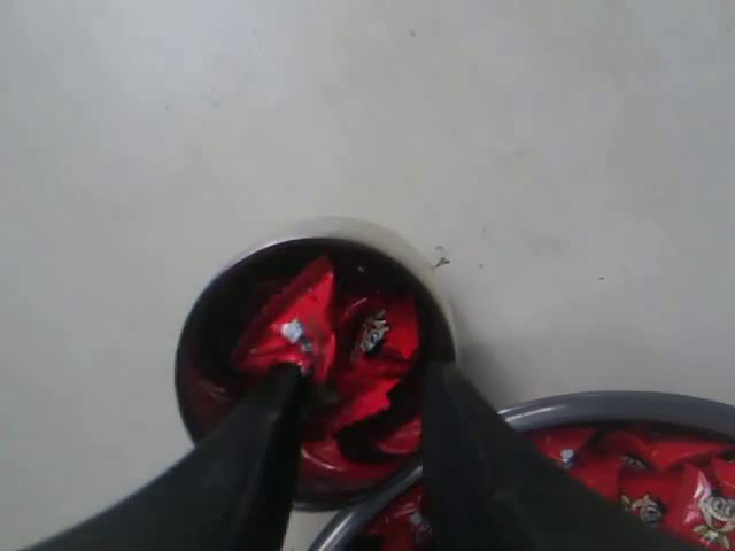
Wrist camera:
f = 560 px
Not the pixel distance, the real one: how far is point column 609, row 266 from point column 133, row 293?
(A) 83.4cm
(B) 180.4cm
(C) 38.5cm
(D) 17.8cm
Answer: (D) 17.8cm
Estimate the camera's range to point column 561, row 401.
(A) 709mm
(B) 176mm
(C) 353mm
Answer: (B) 176mm
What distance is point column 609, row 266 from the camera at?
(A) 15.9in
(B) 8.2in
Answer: (B) 8.2in
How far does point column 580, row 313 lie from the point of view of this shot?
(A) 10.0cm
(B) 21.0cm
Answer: (B) 21.0cm
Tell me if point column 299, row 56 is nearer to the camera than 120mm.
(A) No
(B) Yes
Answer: (A) No
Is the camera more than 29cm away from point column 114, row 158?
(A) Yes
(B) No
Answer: (B) No
